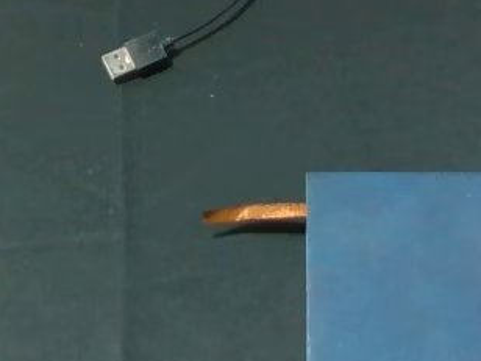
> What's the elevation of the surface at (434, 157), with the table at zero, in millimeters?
0 mm
